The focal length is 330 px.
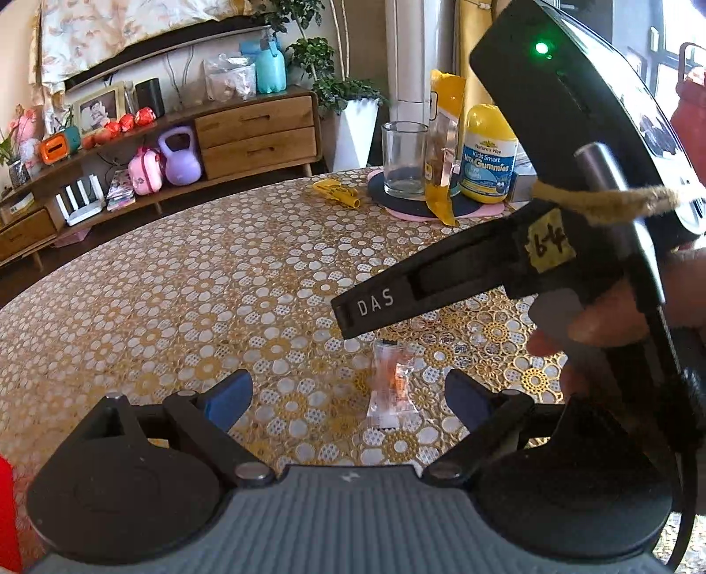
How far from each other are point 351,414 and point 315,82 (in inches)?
58.57

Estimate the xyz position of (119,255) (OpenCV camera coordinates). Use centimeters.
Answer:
(-26.9, -4.6, 31.7)

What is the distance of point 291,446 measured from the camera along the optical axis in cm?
16.4

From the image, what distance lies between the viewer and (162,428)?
0.272 feet

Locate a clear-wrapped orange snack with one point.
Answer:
(389, 383)

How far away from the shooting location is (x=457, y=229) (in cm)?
31.6

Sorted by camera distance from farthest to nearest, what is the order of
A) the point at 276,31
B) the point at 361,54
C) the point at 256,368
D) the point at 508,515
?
the point at 361,54, the point at 276,31, the point at 256,368, the point at 508,515

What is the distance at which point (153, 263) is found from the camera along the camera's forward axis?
30.0cm

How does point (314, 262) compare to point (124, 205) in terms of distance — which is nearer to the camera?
point (314, 262)

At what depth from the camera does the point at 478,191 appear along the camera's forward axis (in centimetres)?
33.5

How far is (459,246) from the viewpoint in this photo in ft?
0.308

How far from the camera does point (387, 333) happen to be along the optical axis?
0.728 feet

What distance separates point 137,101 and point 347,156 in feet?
3.606

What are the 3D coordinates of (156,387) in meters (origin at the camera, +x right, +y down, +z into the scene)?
(-0.132, 0.063, 0.192)

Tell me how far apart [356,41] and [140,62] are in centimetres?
107.2

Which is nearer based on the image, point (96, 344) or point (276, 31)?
point (96, 344)

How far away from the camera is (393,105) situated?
4.584 ft

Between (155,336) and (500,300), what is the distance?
0.891 feet
